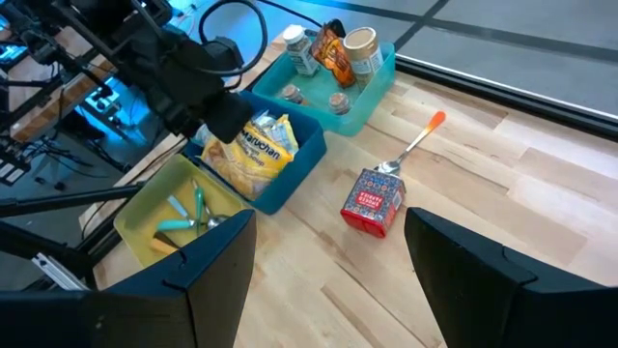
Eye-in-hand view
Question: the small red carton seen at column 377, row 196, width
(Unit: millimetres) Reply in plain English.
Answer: The small red carton seen at column 377, row 196: about 68 millimetres.

